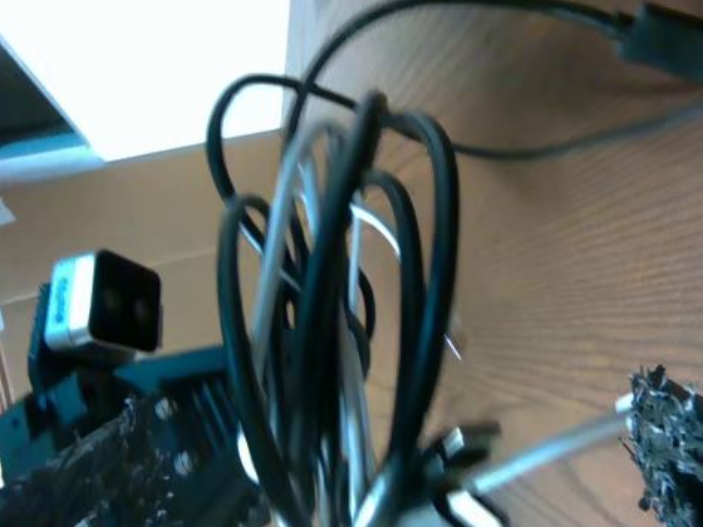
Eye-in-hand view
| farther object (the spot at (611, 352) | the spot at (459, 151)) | the spot at (459, 151) |
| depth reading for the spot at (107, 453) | 8.4 centimetres |
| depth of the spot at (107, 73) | 72.5 centimetres |
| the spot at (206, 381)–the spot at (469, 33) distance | 23.0 centimetres |
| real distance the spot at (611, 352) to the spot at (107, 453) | 21.5 centimetres |
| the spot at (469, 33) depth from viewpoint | 26.9 centimetres |
